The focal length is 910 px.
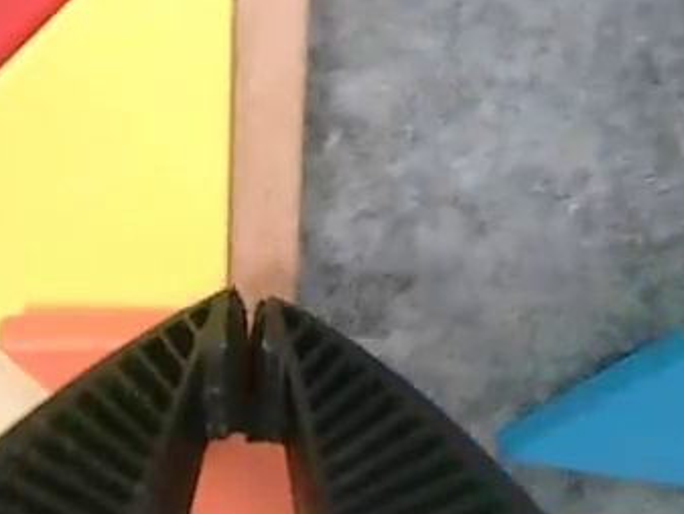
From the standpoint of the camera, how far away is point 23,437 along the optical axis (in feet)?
0.32

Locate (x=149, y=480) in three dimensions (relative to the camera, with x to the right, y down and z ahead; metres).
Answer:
(-0.020, 0.023, 0.097)

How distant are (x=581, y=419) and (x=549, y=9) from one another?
6.4 centimetres

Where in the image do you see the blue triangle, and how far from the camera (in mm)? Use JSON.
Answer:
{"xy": [640, 423], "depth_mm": 151}

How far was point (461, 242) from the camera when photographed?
5.65 inches

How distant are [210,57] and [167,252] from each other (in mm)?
30

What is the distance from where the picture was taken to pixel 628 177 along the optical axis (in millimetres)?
144

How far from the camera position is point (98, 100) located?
126mm

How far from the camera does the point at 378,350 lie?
0.15m

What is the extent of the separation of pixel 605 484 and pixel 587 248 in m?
0.04

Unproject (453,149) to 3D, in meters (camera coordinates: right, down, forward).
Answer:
(0.017, -0.016, 0.138)

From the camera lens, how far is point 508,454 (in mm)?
156

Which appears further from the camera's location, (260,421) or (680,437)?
(680,437)

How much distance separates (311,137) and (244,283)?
0.02 metres

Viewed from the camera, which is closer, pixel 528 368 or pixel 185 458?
pixel 185 458

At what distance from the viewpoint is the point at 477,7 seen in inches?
5.21

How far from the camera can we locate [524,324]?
15.0cm
